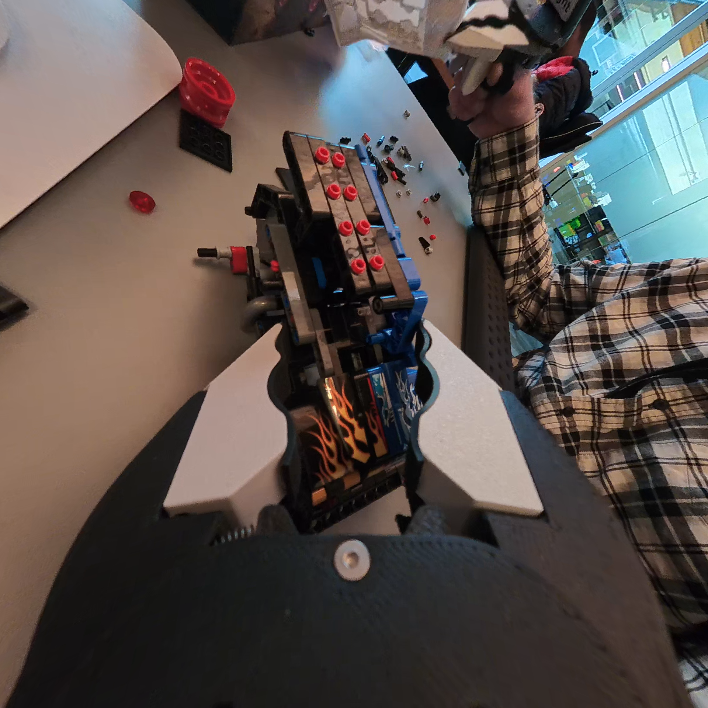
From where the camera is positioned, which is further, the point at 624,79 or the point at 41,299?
the point at 624,79

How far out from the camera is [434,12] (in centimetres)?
28.2

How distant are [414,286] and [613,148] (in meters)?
5.035

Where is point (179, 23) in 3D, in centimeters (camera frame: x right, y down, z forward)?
(-12.9, -24.3, 21.8)

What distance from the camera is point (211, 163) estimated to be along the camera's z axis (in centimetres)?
19.6

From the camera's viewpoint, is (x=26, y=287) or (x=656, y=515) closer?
(x=26, y=287)

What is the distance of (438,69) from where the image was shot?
1260 mm

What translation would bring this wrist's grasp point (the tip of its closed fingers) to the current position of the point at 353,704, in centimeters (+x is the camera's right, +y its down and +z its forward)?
(0.0, 5.8, -11.5)

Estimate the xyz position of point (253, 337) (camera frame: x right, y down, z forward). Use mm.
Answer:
(-59, -10, 175)

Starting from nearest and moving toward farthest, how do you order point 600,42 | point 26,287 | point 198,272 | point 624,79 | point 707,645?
point 26,287 → point 198,272 → point 707,645 → point 624,79 → point 600,42

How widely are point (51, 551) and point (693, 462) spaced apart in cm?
42.2

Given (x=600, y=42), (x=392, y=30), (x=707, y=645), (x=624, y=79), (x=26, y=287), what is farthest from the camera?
(x=600, y=42)

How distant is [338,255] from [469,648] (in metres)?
0.112

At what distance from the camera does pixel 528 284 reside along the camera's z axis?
1.610 feet

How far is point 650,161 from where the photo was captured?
3.248 metres

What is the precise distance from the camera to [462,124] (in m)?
1.410

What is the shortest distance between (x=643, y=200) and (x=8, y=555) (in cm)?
498.5

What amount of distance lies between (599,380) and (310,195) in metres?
0.375

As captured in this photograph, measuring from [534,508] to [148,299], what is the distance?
170mm

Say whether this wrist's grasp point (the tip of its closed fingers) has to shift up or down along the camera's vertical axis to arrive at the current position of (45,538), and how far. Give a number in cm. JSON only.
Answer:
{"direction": "down", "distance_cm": 7.7}

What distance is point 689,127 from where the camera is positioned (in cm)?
300.5

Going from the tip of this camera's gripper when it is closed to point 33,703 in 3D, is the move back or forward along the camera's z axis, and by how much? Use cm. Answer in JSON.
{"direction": "back", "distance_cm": 11.3}

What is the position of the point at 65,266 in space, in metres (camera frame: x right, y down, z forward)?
(-0.123, -0.037, 0.126)

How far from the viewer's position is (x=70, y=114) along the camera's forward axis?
14.5 cm

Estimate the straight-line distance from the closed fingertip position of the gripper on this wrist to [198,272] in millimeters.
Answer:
93

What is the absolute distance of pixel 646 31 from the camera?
349.3cm
